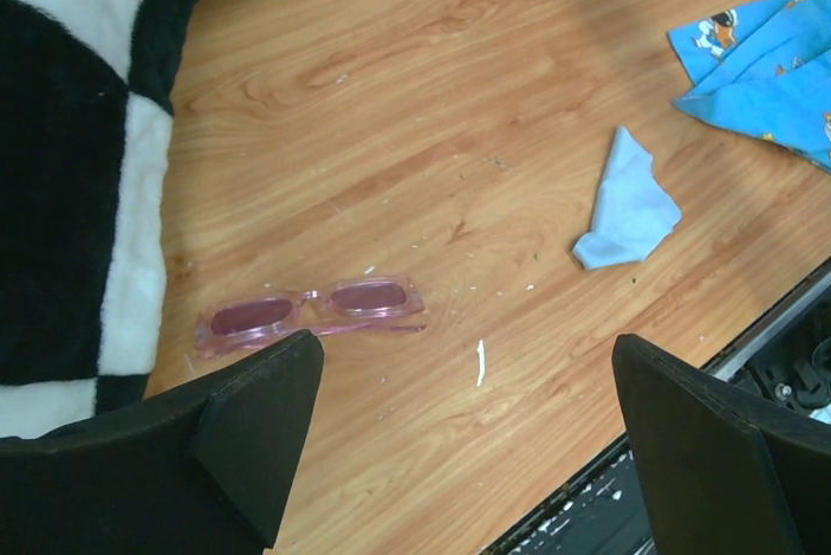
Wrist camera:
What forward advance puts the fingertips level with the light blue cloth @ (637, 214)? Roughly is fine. It's 244mm.
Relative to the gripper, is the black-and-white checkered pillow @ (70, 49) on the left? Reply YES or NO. YES.
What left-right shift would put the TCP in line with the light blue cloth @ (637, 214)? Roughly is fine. Should be 143mm to the right.
